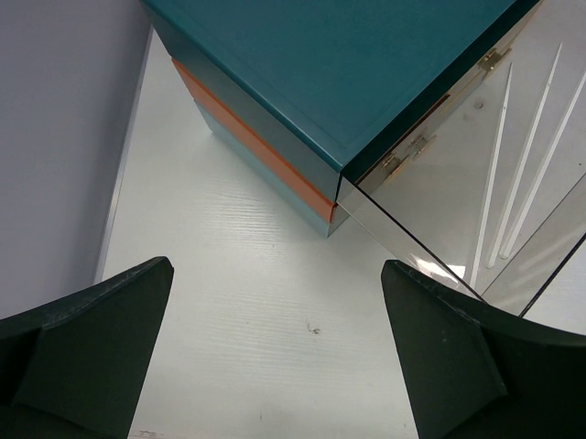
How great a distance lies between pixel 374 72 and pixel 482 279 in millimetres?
308

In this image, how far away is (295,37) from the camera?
26.2 centimetres

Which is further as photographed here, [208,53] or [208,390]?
[208,390]

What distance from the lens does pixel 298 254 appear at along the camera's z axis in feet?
1.505

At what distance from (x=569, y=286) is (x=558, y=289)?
0.048 feet

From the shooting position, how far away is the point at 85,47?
1.539ft

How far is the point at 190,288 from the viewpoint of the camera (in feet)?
1.503

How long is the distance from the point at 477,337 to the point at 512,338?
1.0 cm

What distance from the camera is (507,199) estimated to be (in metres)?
0.457

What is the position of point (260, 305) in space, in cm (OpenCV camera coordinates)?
(-3.6, 10.0, 44.6)

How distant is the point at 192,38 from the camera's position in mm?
265

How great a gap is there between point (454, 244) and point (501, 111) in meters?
0.205

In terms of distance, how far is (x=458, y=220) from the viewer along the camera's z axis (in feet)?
1.491

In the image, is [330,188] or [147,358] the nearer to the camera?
[147,358]

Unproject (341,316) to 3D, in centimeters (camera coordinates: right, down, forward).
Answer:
(6.4, 11.1, 43.5)

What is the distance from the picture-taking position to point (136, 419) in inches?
16.63

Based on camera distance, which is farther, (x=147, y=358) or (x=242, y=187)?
(x=242, y=187)

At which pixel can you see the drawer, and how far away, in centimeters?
(526, 165), 46.7 centimeters
